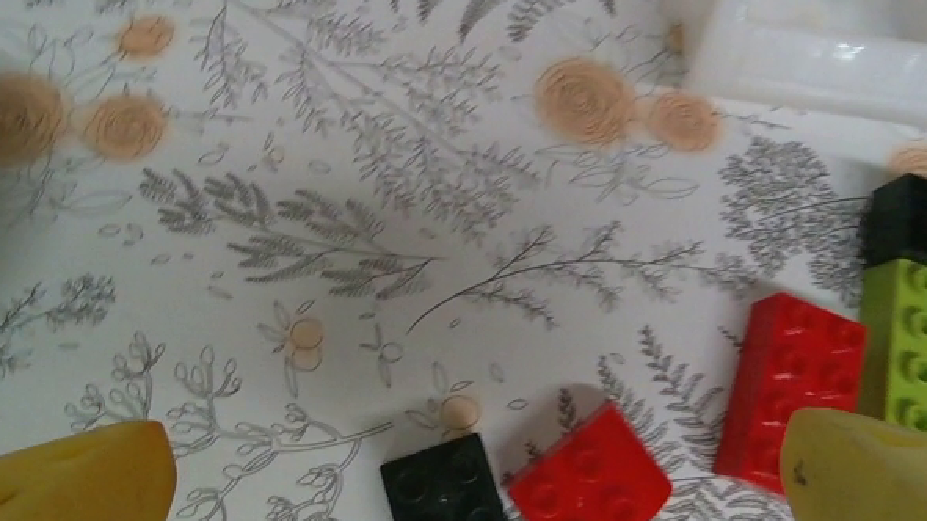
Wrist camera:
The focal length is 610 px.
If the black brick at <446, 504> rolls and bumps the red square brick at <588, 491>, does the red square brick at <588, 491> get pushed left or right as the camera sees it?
right
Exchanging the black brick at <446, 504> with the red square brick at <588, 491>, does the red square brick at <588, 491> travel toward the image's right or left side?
left
